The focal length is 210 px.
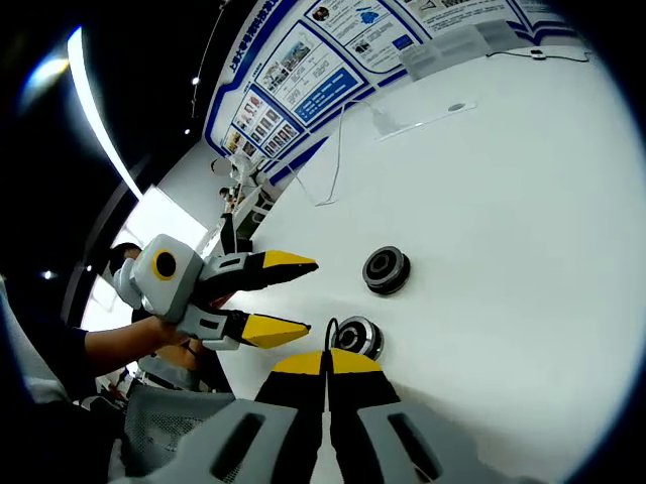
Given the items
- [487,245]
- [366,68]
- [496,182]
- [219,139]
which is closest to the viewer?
[487,245]

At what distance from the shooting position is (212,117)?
2.788 metres

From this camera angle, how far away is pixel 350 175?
428 mm

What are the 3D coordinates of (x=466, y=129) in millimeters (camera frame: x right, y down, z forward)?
(213, -185, 237)

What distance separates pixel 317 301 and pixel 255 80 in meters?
2.916

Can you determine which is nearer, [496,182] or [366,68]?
[496,182]

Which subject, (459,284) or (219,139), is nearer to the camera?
(459,284)

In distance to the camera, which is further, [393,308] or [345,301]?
[345,301]

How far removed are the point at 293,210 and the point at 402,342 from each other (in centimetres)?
48.0

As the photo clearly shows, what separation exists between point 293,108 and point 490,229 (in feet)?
9.106

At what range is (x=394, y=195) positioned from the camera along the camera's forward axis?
27.4 cm

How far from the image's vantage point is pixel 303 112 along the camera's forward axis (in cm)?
223.8

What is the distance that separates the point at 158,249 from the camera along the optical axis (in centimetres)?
14.3

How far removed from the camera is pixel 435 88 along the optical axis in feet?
1.460

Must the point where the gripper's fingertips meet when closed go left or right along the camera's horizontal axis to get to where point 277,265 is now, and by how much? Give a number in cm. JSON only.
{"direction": "left", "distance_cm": 4.7}

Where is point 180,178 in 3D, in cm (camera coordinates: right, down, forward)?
(-290.3, -140.8, 333.0)

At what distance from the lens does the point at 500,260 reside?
0.394 feet

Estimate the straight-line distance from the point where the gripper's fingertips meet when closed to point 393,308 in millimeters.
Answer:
70

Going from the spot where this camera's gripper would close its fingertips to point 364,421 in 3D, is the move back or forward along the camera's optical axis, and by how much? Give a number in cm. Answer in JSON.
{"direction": "back", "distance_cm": 7.9}

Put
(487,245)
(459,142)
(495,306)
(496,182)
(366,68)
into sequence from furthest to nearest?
1. (366,68)
2. (459,142)
3. (496,182)
4. (487,245)
5. (495,306)

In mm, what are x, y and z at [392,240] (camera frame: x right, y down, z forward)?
(70, -10, 223)

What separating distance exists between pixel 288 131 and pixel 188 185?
93.66 inches

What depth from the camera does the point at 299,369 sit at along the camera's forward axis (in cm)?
7.9

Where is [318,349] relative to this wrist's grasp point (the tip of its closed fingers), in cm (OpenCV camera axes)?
(-1.3, 3.8, 7.4)

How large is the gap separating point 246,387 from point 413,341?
231 mm

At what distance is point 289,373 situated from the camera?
0.076 meters

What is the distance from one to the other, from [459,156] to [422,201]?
8.8cm
